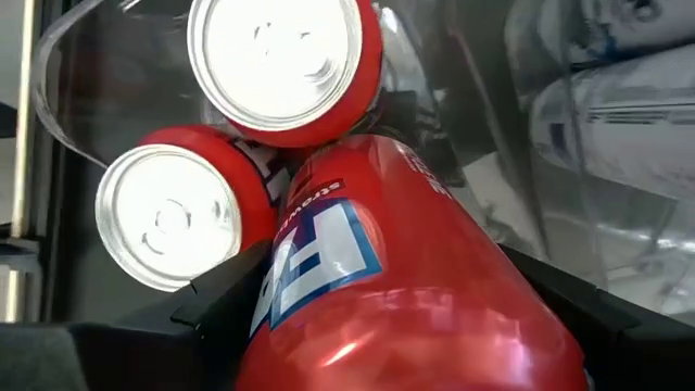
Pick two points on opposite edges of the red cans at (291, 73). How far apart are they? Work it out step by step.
Real size ~ 5.7 cm
Opposite edges: (196, 73), (380, 73)
Size in the image = 380 - 196 = 184 px
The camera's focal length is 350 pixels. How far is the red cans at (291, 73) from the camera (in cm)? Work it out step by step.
Depth = focal length * real size / size in the image = 350 * 5.7 / 184 = 10.8 cm
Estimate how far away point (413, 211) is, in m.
0.080
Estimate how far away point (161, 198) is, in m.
0.116
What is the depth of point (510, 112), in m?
0.225
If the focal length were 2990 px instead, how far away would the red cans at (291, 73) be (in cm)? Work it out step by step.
Depth = focal length * real size / size in the image = 2990 * 5.7 / 184 = 92.6 cm
